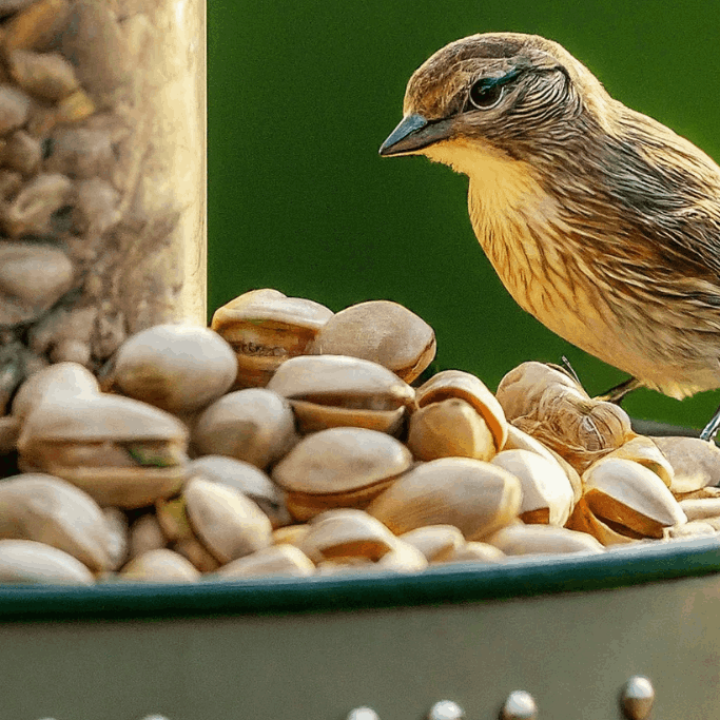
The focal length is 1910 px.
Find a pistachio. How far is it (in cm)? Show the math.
Position in the image: (106, 447)
Opposite edges: (23, 428), (182, 464)
Apparent size = √((182 - 23)² + (464 - 428)²) = 163 px
True size ≈ 1.9 cm
Distance from the camera = focal length × true size / apparent size = 1910 × 1.9 / 163 = 22.3 cm
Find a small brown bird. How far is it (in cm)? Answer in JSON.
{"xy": [638, 235], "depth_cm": 33.9}
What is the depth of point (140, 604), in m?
0.196
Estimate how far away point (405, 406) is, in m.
0.235
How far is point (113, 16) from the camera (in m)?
0.242
